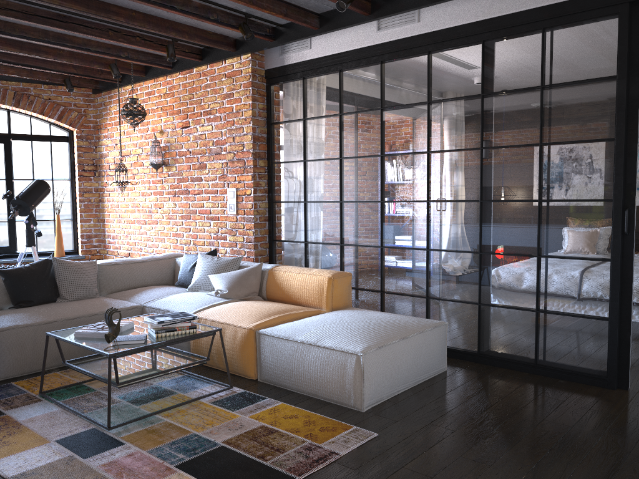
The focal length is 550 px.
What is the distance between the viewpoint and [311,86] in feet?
16.3

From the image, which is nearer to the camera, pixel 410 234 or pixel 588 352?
pixel 588 352

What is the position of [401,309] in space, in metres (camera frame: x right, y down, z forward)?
(0.67, 0.54, 4.49)

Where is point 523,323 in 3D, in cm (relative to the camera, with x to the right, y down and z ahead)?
(142, 56, 384)

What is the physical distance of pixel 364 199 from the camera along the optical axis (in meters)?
4.66

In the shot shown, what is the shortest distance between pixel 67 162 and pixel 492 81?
4248cm

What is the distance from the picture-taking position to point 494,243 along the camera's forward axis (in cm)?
394

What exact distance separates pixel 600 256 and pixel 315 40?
9.61 feet

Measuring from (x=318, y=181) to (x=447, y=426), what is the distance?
263 cm

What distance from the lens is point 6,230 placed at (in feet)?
130

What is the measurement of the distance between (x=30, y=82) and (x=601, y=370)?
6.72m

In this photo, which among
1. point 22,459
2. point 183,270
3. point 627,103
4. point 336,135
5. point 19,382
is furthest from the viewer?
point 183,270

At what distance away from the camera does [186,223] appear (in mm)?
5971

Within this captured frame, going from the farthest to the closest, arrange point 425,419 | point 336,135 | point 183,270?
point 183,270
point 336,135
point 425,419

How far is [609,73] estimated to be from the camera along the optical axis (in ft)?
11.1

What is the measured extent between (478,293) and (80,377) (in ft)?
9.38

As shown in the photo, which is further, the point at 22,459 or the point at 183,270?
the point at 183,270

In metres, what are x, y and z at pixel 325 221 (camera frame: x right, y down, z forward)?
(0.05, -0.20, 4.95)

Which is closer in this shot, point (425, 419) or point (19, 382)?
point (425, 419)

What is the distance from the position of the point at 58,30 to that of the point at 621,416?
5234 millimetres

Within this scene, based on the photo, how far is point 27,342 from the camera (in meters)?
3.84

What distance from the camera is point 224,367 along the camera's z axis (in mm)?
3887

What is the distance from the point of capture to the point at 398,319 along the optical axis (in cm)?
378
